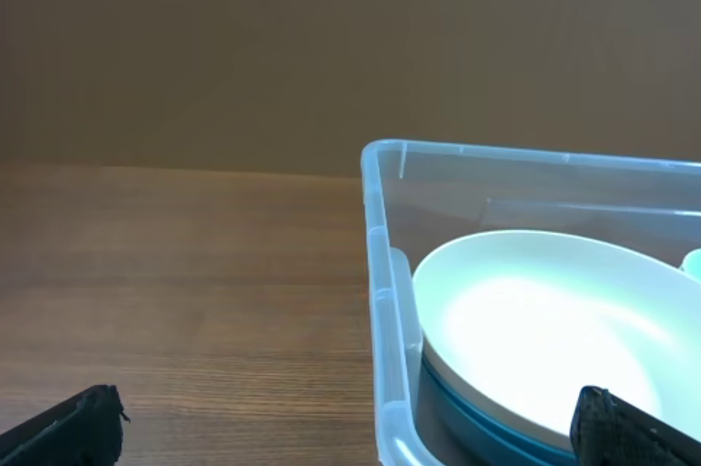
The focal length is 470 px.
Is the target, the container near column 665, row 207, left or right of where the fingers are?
right
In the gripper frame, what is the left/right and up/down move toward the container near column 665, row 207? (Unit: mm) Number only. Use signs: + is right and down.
247, 64
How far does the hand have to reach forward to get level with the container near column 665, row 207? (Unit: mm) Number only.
271
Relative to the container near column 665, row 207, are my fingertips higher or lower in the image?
lower
